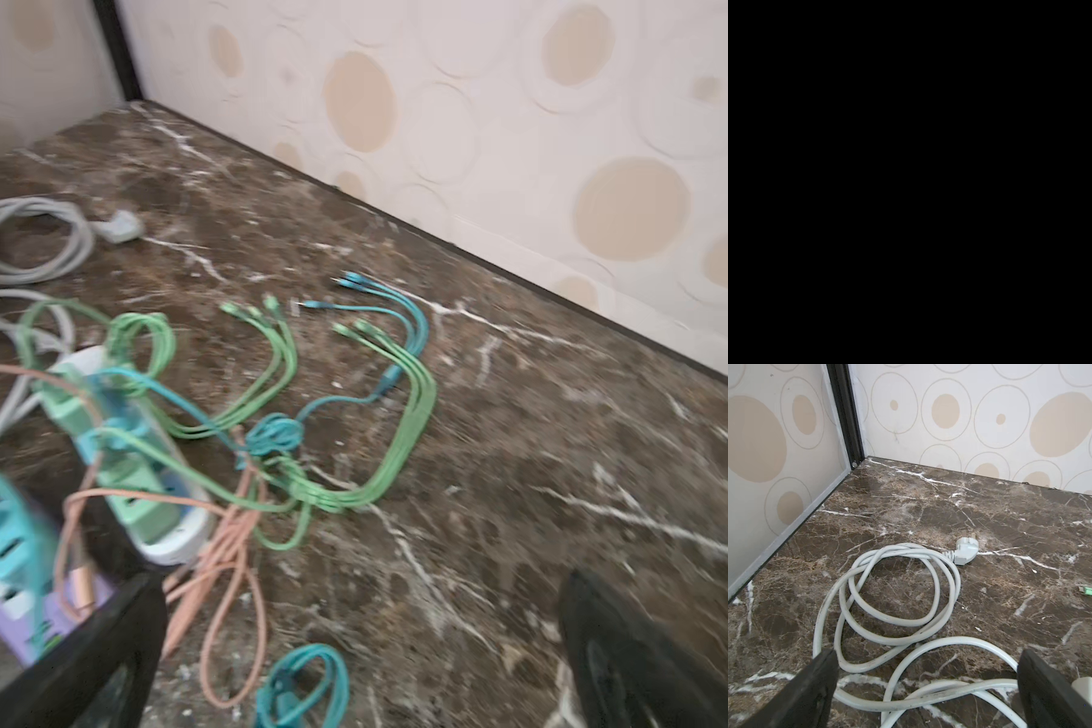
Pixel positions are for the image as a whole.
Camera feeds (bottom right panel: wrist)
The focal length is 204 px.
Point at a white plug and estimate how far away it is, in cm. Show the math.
Position in the image: (965, 551)
Opposite edges: (956, 542), (972, 559)
Apparent size = sqrt((972 - 956)**2 + (559 - 542)**2) = 23 px
Physical size ~ 3.1 cm
Distance from the camera = focal length * physical size / apparent size = 204 * 3.1 / 23 = 27.5 cm
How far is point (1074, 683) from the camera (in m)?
0.191
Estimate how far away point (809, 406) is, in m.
0.374
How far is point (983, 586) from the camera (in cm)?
26.7
